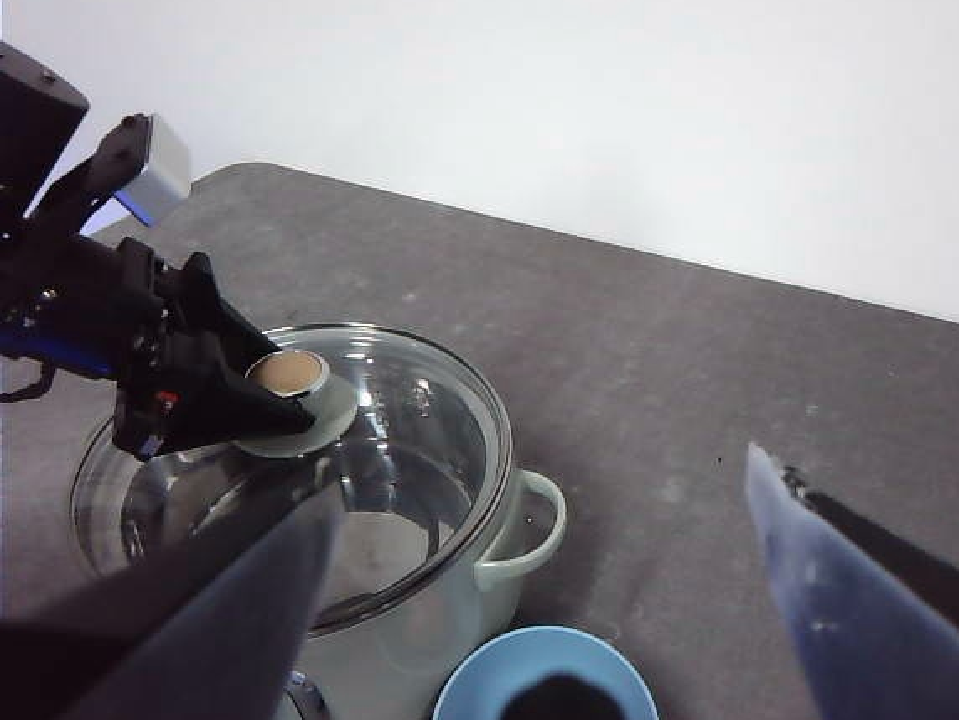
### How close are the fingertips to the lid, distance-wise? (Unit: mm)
About 400 millimeters.

